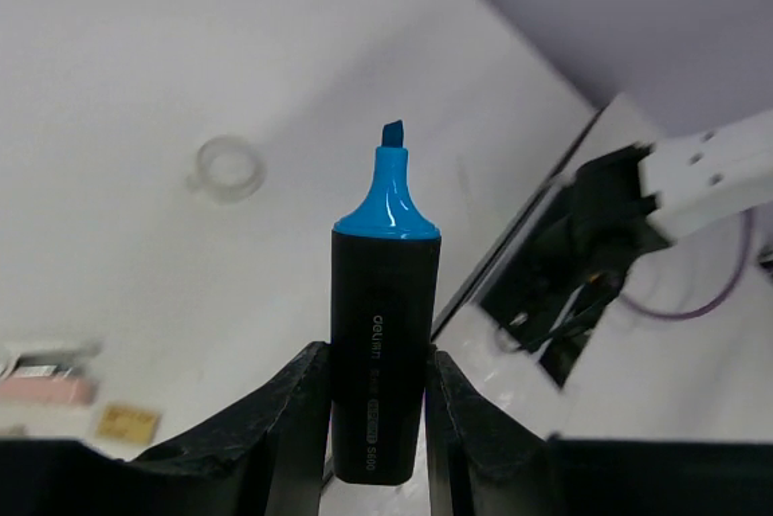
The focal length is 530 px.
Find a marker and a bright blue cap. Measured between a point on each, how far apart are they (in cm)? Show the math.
Marker: at (385, 242), depth ≈ 12.8 cm
Bright blue cap: at (388, 214), depth ≈ 12.9 cm
Offset across the image ≈ 0.7 cm
Depth offset = 12.9 − 12.8 = 0.1 cm
Straight-line distance = √(offset across the image² + depth offset²) = √(0.7² + 0.1²) = 0.7 cm
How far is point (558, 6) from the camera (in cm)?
63.5
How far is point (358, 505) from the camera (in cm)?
38.9
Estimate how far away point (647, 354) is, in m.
0.56
